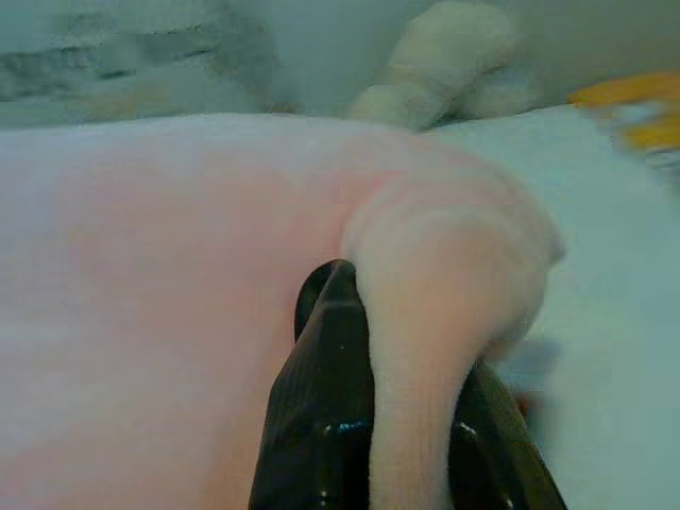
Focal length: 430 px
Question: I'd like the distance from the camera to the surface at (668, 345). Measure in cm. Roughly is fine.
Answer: 37

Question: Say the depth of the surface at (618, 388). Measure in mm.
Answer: 339

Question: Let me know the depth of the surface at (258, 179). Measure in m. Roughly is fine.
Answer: 0.12

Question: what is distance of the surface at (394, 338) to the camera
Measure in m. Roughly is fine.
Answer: 0.06

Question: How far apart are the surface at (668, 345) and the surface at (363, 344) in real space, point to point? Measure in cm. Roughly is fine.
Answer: 42

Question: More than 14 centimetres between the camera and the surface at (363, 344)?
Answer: no

